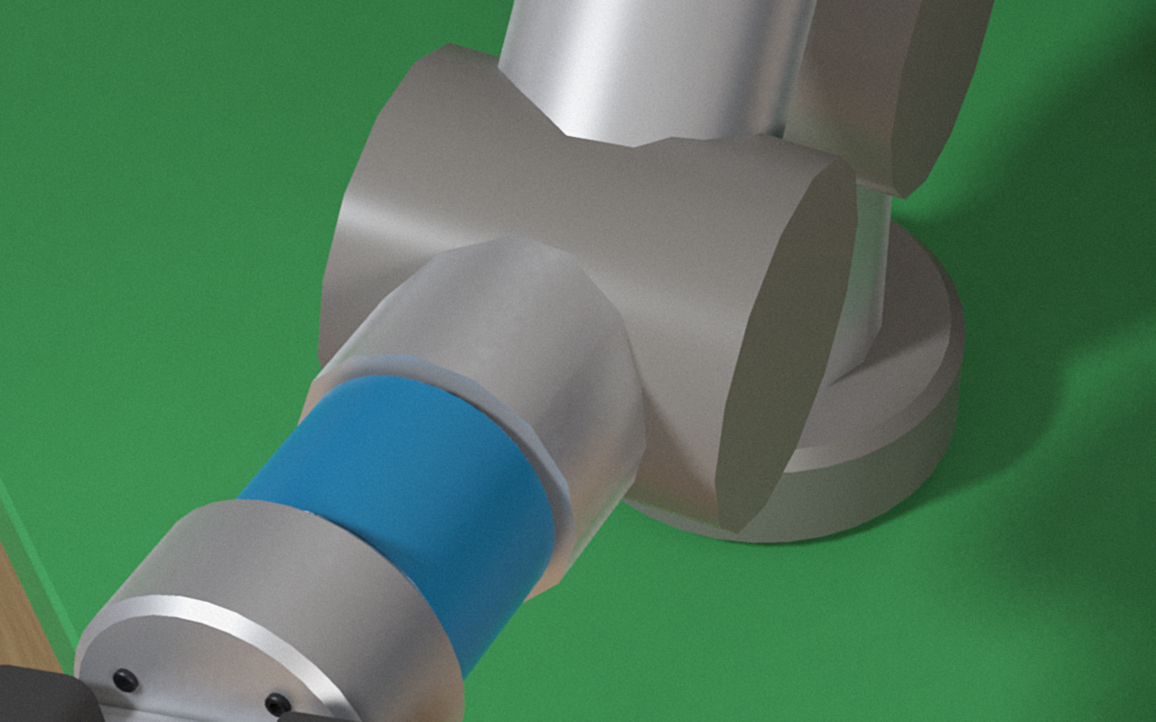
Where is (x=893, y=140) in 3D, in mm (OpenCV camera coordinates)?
(74, -52, 930)

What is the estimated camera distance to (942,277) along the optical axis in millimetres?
1058

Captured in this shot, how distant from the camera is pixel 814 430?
3.342 ft

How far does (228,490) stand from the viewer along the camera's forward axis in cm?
105.1

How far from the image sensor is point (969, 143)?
1144 mm

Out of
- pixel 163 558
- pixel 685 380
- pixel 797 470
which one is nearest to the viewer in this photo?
pixel 163 558

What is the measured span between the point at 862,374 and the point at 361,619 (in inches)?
13.07

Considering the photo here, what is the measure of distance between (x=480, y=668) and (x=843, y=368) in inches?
4.82

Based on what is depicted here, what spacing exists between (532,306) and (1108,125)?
0.401m

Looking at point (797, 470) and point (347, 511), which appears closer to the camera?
point (347, 511)

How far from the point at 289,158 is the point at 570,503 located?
38.1 centimetres

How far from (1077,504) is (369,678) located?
370 millimetres

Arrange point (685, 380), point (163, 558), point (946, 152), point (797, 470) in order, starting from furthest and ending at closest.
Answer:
point (946, 152) > point (797, 470) > point (685, 380) > point (163, 558)

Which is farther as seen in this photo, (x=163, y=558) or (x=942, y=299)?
(x=942, y=299)

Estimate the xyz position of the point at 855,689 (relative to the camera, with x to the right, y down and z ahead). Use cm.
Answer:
(7.0, 8.3, 100.5)

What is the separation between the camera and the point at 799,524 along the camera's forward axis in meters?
1.030

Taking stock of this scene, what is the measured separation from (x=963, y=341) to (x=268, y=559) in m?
0.359

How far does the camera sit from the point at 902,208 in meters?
1.126

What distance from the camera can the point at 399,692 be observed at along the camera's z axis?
28.54 inches

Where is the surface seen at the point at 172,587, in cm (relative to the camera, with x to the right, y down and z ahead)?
(-7.4, 4.1, 72.3)

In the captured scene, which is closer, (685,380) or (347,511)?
(347,511)

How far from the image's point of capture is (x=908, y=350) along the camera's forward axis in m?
1.038

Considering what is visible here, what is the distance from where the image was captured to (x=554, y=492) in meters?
0.778
